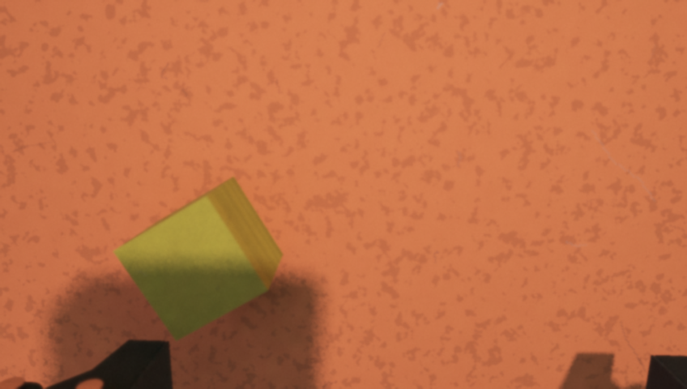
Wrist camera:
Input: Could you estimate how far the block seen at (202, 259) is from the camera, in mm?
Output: 108
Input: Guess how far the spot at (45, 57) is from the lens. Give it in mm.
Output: 124
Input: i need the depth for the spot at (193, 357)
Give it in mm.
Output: 140
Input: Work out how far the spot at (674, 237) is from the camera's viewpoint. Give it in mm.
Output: 130
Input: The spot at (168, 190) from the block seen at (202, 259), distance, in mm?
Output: 31
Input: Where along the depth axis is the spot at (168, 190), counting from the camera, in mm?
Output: 130
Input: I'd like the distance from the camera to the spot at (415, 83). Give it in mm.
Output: 123
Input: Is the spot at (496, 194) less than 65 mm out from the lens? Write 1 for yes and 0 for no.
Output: 0
